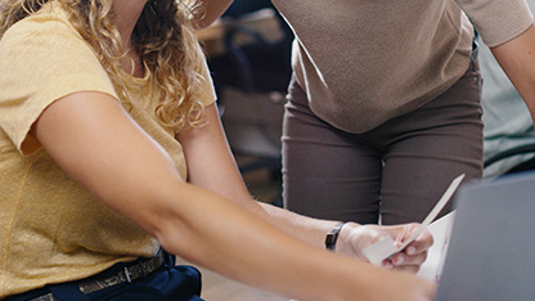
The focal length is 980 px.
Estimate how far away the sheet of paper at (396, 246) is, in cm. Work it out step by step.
Edges: (364, 256), (465, 177)
Physical size ≈ 14.1 cm
Size in the image = sqrt((465 - 364)^2 + (256 - 177)^2) = 128 px
Depth = focal length * physical size / size in the image = 980 * 14.1 / 128 = 108.0 cm
